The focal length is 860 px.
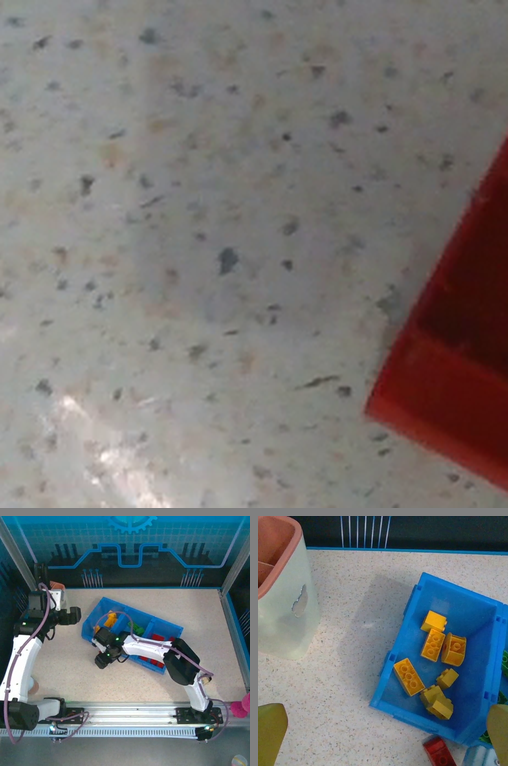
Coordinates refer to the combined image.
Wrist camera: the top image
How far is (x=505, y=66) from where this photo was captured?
0.131 metres

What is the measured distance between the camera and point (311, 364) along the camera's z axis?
0.453ft

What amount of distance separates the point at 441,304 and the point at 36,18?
0.281 ft

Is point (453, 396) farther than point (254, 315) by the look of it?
No

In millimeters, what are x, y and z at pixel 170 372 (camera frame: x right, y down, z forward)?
(-14, 20, 145)

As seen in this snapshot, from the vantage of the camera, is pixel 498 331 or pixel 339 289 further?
pixel 339 289

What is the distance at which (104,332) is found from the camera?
0.485 ft

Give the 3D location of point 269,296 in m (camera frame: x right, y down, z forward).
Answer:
(0.003, 0.007, 0.140)

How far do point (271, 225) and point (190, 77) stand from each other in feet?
0.090

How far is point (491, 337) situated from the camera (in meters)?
0.112

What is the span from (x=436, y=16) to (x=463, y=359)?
5.4 cm

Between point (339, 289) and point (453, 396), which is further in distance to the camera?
point (339, 289)

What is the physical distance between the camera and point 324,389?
5.41 inches

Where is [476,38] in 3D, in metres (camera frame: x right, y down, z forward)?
(0.034, -0.032, 0.132)

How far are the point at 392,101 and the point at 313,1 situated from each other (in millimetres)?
20

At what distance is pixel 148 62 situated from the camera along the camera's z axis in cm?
14.6

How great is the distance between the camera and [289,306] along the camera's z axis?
0.139 metres

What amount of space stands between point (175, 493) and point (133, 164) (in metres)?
0.056

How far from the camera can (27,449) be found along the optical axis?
0.151 meters

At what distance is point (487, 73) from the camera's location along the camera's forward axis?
0.432 ft

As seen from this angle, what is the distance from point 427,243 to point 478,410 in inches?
1.24
